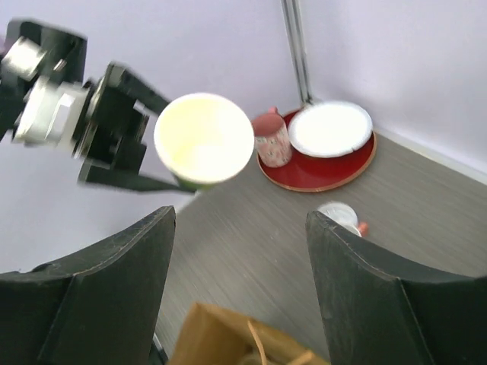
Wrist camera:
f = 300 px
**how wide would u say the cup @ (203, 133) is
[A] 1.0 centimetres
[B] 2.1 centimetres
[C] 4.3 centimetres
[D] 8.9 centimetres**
[D] 8.9 centimetres

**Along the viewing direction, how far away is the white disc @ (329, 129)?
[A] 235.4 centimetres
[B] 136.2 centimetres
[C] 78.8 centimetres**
[C] 78.8 centimetres

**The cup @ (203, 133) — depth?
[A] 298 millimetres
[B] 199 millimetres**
[A] 298 millimetres

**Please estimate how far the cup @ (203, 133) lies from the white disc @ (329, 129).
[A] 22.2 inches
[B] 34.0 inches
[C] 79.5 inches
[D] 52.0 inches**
[A] 22.2 inches

